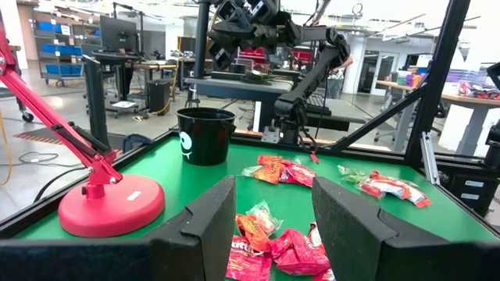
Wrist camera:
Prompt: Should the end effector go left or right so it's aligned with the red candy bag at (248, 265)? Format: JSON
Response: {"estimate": "left"}

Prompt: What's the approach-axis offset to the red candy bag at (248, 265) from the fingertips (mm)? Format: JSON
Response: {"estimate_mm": 142}

